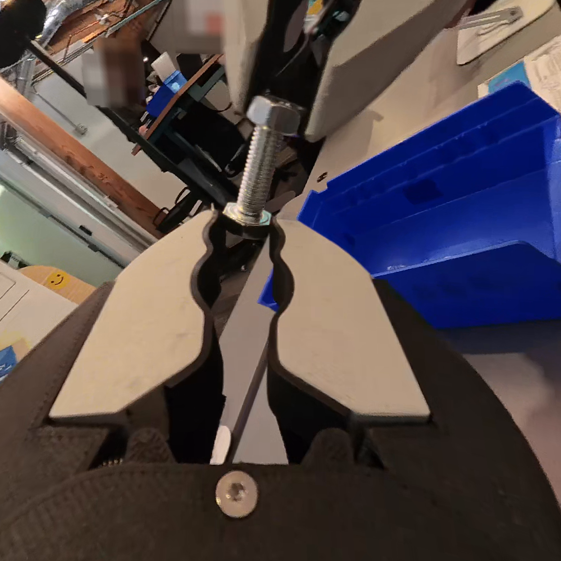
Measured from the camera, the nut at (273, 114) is 9.8 cm away.
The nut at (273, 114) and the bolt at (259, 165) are 1.7 cm apart.
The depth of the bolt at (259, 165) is 11.1 cm.
